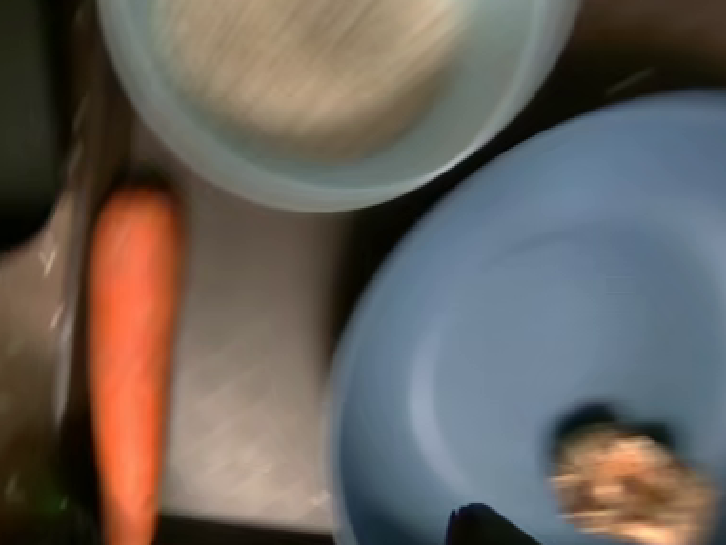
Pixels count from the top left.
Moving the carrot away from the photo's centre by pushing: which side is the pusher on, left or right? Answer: right
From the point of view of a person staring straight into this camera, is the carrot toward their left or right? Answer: right
